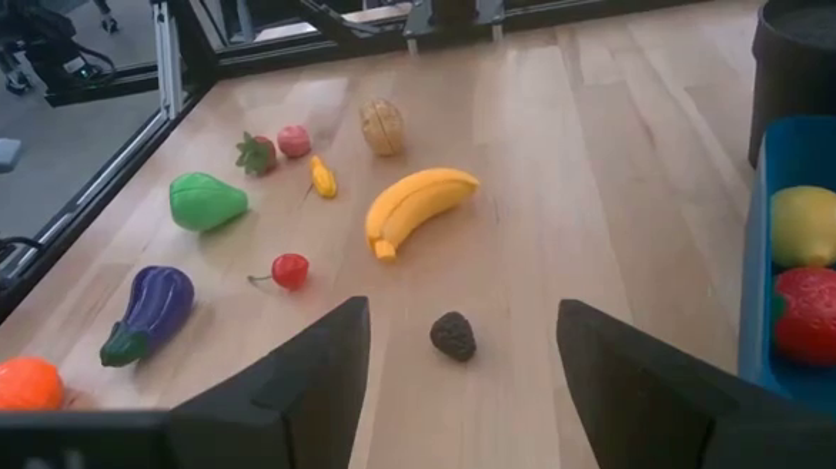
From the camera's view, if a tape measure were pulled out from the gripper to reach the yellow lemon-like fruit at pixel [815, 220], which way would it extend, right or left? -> right
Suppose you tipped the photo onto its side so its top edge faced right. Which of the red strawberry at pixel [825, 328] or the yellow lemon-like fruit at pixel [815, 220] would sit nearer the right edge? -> the yellow lemon-like fruit
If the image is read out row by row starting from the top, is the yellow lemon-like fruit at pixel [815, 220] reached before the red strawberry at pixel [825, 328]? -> yes
